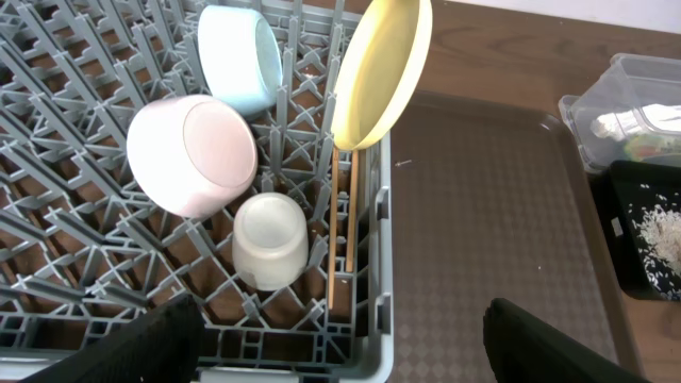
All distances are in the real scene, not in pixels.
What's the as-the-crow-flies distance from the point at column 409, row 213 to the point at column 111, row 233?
The distance is about 321 mm.

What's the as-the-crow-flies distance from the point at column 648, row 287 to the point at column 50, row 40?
The distance is about 733 mm.

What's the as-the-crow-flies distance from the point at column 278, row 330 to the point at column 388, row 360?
The distance is about 121 mm.

